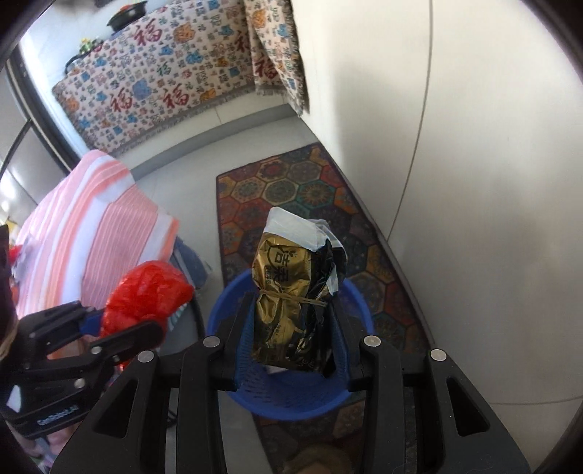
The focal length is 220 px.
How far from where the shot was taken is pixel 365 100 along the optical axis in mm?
353

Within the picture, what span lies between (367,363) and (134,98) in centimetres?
113.6

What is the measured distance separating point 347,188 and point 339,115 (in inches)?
11.67

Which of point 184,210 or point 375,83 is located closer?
point 375,83

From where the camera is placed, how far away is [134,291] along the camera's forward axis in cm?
12.0

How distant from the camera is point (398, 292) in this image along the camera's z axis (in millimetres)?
540

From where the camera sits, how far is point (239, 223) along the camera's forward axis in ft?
2.45

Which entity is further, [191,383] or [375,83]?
[375,83]

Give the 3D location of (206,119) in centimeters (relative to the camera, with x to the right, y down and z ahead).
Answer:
(-39.2, -58.0, 91.0)

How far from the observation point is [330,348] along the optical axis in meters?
0.10

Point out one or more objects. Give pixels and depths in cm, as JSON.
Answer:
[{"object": "patterned rug", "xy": [310, 190], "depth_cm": 77.3}, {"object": "blue basket", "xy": [291, 401], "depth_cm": 30.5}, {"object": "counter", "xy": [98, 233], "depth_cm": 21.0}]

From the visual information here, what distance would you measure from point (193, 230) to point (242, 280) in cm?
50.3

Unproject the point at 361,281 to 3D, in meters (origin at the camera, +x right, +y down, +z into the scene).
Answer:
(0.196, 0.109, 0.576)

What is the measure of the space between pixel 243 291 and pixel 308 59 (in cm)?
63.4

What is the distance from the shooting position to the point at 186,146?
99.2cm

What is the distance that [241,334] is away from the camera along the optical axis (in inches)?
3.38

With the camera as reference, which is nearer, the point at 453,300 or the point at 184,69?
the point at 453,300

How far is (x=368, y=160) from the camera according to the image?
17.99 inches
